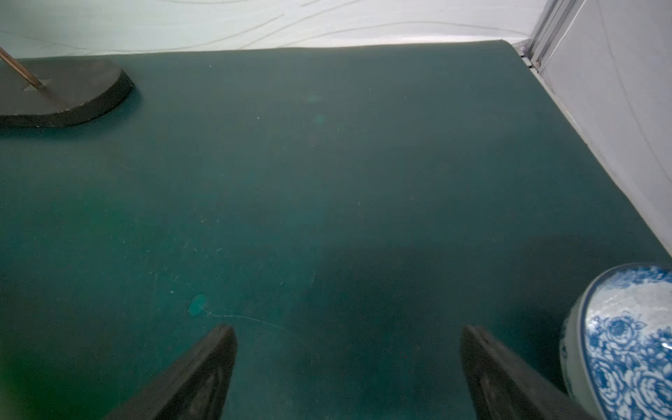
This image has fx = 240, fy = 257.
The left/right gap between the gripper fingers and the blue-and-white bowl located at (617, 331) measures 14.7 centimetres right.
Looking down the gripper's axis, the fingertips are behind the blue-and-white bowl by 2.4 centimetres.
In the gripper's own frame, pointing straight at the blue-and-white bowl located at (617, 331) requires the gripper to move down.
